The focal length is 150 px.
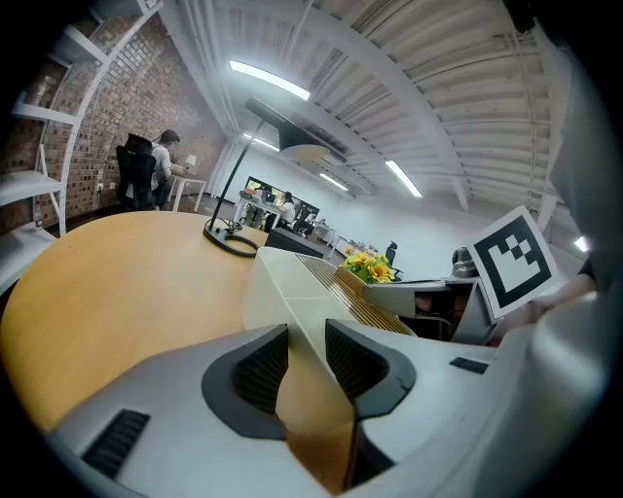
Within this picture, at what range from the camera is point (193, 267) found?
0.914ft

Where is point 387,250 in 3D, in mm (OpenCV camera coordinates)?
(1878, 92, 3418)

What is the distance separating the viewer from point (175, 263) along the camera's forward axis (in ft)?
0.842

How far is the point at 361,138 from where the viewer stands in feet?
8.947

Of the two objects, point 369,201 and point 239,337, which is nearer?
point 239,337

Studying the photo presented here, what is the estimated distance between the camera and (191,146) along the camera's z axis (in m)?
2.554

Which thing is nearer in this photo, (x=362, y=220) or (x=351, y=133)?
(x=351, y=133)

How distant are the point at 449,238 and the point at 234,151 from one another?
23.794ft

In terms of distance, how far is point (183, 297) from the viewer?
0.200 metres

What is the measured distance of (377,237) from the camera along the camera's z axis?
4.272 meters

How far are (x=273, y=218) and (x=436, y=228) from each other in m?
3.760

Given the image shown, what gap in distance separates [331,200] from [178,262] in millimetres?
5801

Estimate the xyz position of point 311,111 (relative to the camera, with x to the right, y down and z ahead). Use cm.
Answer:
(-0.8, -270.9, 231.4)

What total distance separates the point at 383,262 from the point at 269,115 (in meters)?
0.601

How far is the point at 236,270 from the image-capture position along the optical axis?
35.7 centimetres

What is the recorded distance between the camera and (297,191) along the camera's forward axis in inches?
212.77

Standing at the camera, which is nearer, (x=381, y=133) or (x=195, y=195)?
(x=381, y=133)

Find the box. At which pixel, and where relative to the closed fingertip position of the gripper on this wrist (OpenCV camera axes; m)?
(291, 290), offset (-0.039, 0.012, 0.104)
